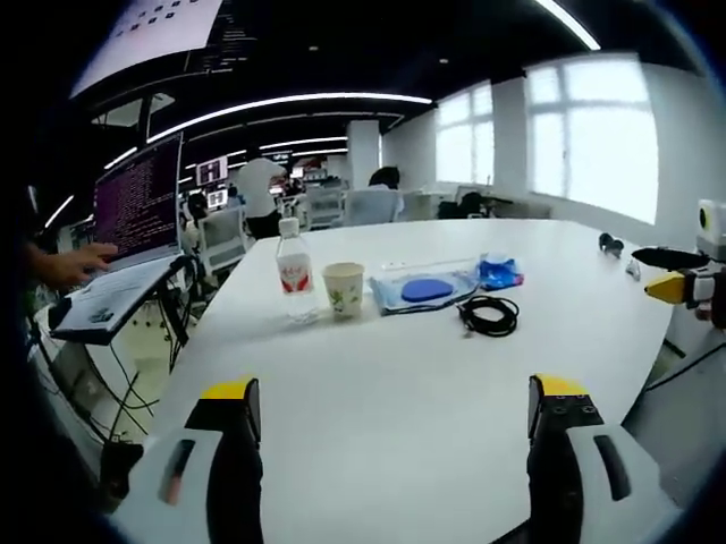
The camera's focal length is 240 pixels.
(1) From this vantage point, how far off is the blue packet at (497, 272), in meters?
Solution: 0.535 meters
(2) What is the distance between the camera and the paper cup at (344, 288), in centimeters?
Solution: 39.0 centimeters
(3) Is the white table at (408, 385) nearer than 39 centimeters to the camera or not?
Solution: yes
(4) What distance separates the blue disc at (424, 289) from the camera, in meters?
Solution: 0.481 meters
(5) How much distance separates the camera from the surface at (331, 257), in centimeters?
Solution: 71.3 centimeters
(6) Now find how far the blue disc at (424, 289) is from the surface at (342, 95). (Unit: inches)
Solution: 170.8 inches
